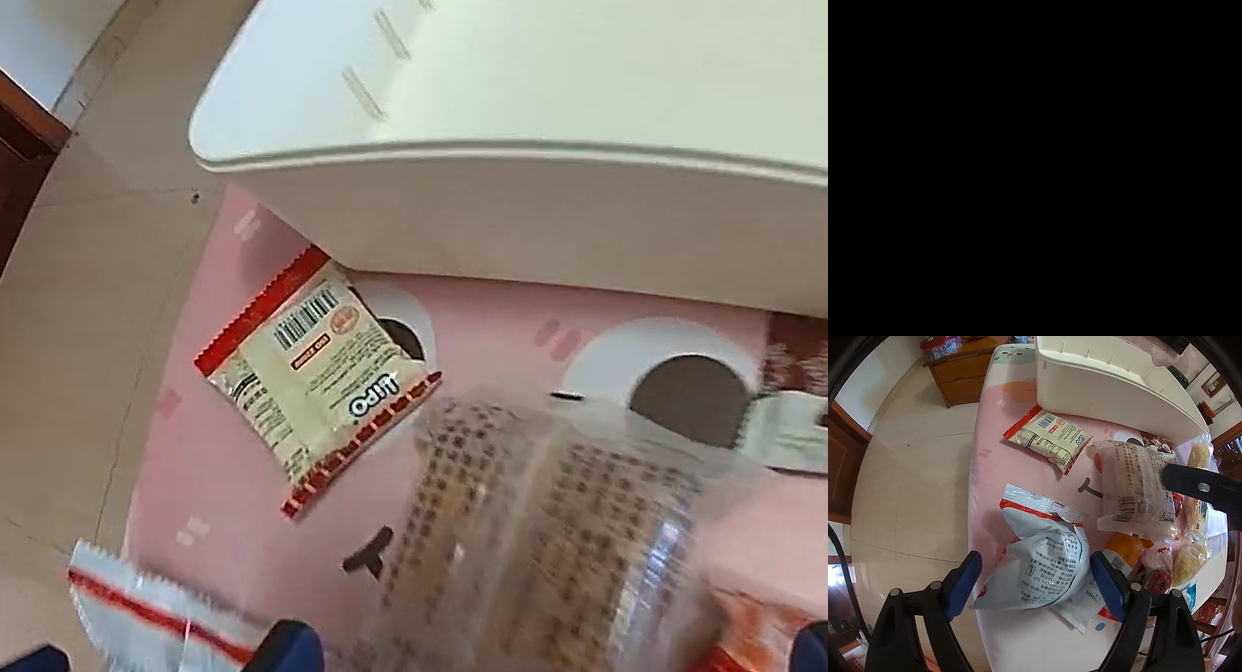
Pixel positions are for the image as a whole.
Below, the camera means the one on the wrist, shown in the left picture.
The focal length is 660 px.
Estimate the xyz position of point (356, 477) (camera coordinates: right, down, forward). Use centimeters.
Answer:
(-2.1, 4.8, 22.2)

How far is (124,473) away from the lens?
3.745ft

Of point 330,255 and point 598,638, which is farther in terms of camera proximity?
point 330,255

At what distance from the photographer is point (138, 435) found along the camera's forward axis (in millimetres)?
1159

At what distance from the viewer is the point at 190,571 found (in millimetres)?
235

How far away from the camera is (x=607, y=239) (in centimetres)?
17.3

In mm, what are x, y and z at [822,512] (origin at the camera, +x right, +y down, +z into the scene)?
(120, 50, 161)

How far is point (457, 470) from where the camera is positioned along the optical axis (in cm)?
16.5

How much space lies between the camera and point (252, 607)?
21.9cm

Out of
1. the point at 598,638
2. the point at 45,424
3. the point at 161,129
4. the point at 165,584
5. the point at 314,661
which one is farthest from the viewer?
the point at 161,129

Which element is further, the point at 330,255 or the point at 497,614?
the point at 330,255

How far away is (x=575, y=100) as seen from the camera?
24.8 centimetres

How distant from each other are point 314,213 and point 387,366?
0.056m

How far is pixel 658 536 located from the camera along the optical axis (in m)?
0.137

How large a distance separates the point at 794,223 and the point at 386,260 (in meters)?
0.137

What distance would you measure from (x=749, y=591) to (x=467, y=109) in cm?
21.3

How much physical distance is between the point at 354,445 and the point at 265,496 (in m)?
0.047
